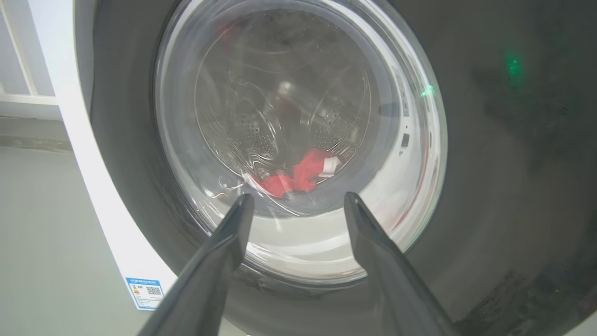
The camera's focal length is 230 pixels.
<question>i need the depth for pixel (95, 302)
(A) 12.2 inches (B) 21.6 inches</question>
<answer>B</answer>
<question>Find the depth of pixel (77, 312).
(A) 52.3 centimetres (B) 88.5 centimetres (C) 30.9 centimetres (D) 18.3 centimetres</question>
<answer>A</answer>
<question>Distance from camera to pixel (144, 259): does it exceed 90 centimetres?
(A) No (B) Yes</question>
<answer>A</answer>
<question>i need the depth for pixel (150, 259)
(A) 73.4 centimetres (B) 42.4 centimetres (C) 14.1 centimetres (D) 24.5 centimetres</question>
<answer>B</answer>
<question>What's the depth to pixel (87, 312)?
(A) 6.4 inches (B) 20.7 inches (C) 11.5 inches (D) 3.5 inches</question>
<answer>B</answer>
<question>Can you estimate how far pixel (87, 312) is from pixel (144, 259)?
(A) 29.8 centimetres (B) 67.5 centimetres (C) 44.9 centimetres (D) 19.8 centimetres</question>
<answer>A</answer>
